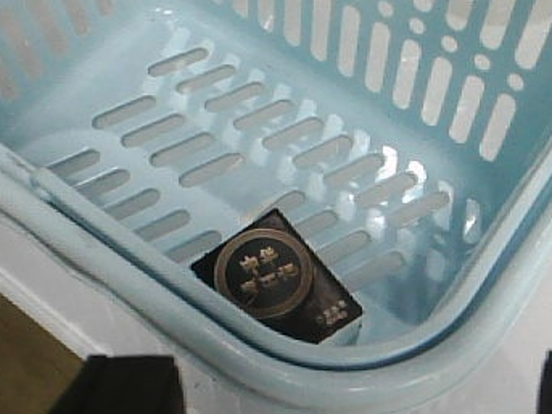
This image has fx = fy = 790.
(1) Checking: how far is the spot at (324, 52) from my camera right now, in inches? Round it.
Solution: 18
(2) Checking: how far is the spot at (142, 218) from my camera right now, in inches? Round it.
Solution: 17
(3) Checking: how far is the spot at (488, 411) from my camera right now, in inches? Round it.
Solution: 15
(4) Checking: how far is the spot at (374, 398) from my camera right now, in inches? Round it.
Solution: 8
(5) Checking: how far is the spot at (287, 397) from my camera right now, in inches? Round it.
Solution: 8
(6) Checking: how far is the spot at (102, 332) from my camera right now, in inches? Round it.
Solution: 16
